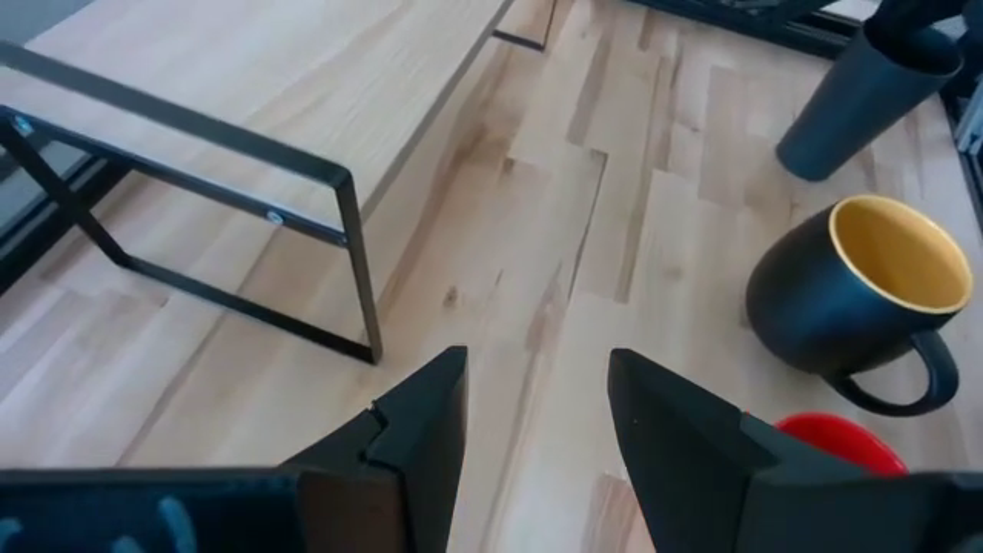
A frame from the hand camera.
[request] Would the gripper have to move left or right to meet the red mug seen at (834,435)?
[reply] right
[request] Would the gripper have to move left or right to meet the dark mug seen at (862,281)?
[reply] right
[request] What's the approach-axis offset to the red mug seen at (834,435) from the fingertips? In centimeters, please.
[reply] 11.9 cm
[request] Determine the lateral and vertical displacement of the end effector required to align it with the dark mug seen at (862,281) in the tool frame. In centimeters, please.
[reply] 20.0 cm to the right and 4.1 cm down
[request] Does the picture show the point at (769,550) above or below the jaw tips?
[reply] below
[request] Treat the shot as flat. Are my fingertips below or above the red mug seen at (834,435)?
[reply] above
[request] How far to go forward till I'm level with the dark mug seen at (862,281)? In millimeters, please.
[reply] 170 mm
